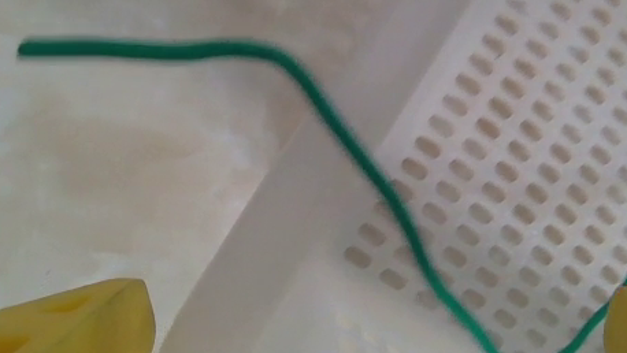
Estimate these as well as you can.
- In a straight line, how far is the white basket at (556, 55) from the fingertips in millimetres? Digits only.
= 151
